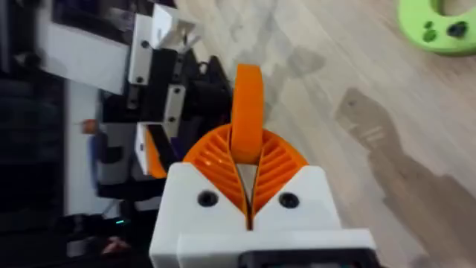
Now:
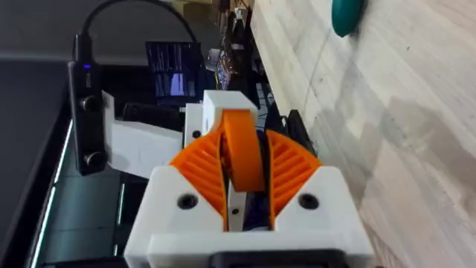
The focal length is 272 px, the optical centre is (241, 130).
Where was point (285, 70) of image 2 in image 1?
[206, 22]
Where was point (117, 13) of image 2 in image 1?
out of view
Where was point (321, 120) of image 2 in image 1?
[239, 60]
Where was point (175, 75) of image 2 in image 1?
hidden
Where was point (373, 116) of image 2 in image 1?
[281, 50]
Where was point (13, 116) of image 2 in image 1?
out of view
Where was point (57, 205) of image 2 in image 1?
out of view
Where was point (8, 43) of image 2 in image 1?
out of view
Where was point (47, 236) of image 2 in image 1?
out of view
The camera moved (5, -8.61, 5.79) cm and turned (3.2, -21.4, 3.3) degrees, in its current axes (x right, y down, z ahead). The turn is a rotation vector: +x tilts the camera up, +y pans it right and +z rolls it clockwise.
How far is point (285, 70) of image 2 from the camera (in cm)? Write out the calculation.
Same point in image 1: (206, 22)
Lens distortion: small
Without the rotation = (206, 22) rotated by (-3.2, 21.4, -3.3) degrees = (303, 37)
Disparity in y = 37 − 70 = -33 px
Pixels from centre = 37 − 130 = -93 px
Depth = (focal length × move down − pixels from centre × move ahead) / disparity = (272 × (-8.61) − (-93) × 5.79) / (-33) = (-2341.92 − (-538.47)) / (-33) = -1803.45 / (-33) = 54.6 cm
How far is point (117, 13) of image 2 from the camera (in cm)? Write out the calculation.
Same point in image 1: out of view, so can't triangulate
Depth ≈ 238.7 cm
